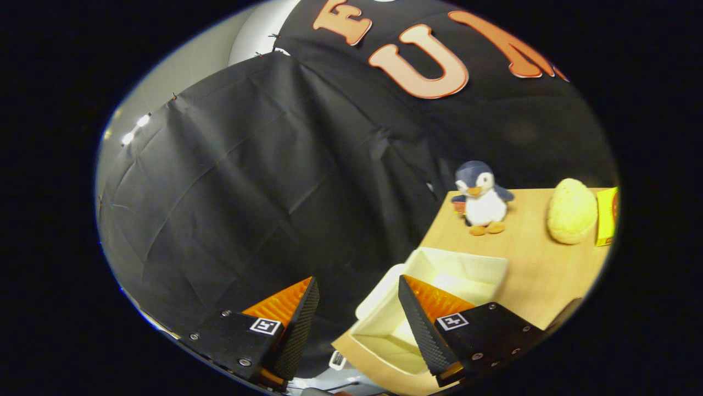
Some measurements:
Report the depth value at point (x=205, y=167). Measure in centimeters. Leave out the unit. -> 54.1
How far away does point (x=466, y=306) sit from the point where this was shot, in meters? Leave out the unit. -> 0.078
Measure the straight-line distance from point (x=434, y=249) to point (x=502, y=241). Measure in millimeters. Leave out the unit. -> 235
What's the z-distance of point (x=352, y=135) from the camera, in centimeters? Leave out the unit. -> 80.7
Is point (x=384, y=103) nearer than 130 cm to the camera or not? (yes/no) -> yes
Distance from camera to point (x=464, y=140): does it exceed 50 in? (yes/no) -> no
